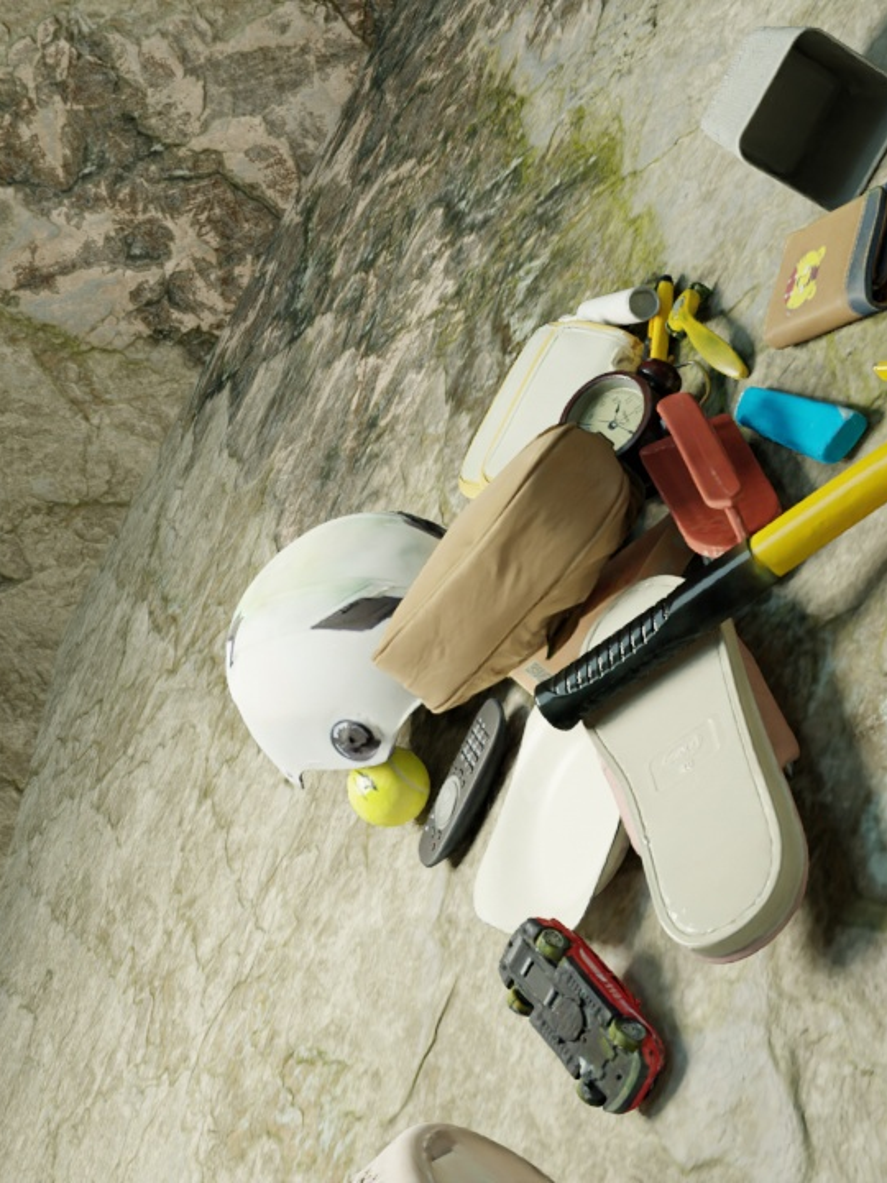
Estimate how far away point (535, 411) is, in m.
1.116
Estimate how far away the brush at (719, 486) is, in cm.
89.5
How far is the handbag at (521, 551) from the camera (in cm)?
96.3
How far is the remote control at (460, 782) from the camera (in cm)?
111.9
